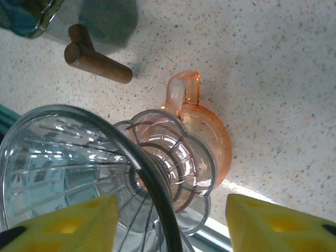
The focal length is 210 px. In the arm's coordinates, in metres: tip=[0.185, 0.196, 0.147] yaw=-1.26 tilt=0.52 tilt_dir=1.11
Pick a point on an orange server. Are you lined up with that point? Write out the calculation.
Orange server: at (212, 131)
Where the gripper would land: (218, 149)
Gap right in the image ≈ -0.006 m
Gap up in the image ≈ 0.018 m
Image right, in the arm's axes = (cos(yaw), sin(yaw)) = (cos(-1.26), sin(-1.26)) = (0.306, -0.952)
Image up, in the arm's axes = (-sin(yaw), cos(yaw)) = (0.952, 0.306)
Move = gap right * image right + gap up * image up = -0.006 * (0.306, -0.952) + 0.018 * (0.952, 0.306) = (0.015, 0.011) m
Goal = tip + move = (0.185, 0.196) + (0.015, 0.011) = (0.200, 0.207) m
Length of the move = sqrt(0.015^2 + 0.011^2) = 0.019 m
Lined up (within 0.02 m)? 0.019 < 0.02, so yes
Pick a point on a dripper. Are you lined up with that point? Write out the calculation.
Dripper: at (79, 158)
Where the gripper would land: (218, 149)
Gap right in the image ≈ -0.061 m
Gap up in the image ≈ 0.014 m, after correcting for the viewing angle (in raw pixels, the point is below the landing spot)
Image right, in the arm's axes = (cos(yaw), sin(yaw)) = (cos(-1.26), sin(-1.26)) = (0.306, -0.952)
Image up, in the arm's axes = (-sin(yaw), cos(yaw)) = (0.952, 0.306)
Move = gap right * image right + gap up * image up = -0.061 * (0.306, -0.952) + 0.014 * (0.952, 0.306) = (-0.005, 0.062) m
Goal = tip + move = (0.185, 0.196) + (-0.005, 0.062) = (0.180, 0.258) m
Length of the move = sqrt((-0.005)^2 + 0.062^2) = 0.062 m
Lined up (within 0.02 m)? 0.062 >= 0.02, so no
